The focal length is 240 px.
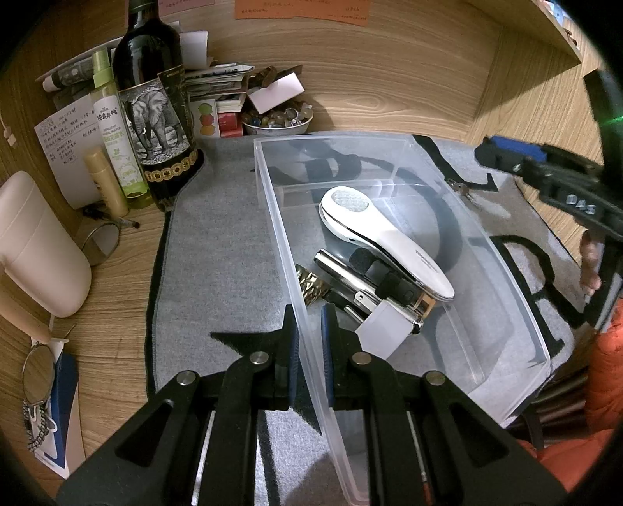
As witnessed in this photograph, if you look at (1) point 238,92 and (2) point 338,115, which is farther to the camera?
(2) point 338,115

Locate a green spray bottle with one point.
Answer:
[117, 132]

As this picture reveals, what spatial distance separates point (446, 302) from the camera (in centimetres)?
19.9

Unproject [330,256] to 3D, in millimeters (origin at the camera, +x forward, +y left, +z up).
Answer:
(196, -15, -4)

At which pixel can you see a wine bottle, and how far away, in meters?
[156,105], 0.148 meters

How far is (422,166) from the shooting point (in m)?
0.211

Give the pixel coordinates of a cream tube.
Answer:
(107,183)

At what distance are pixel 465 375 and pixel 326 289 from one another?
14.9 centimetres

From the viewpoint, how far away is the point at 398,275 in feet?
0.602

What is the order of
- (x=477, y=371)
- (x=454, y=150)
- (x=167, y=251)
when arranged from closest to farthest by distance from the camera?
(x=477, y=371) < (x=167, y=251) < (x=454, y=150)

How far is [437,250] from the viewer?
0.226m

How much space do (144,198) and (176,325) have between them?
181mm

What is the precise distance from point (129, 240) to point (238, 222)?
143 millimetres

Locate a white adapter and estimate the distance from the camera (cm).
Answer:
[384, 329], 14.3 cm

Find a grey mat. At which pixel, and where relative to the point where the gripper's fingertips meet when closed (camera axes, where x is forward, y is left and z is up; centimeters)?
[218, 249], offset (8.2, 8.8, 3.7)

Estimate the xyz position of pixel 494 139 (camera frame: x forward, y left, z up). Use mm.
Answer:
(158, -172, 106)

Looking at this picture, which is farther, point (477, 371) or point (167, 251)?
point (167, 251)

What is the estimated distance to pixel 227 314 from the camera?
177mm

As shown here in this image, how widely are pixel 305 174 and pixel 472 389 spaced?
10.27 inches

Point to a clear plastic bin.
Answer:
[518, 311]

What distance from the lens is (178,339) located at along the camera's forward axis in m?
0.159

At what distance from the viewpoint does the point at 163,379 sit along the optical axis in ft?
0.459

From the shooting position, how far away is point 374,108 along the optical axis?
389 millimetres
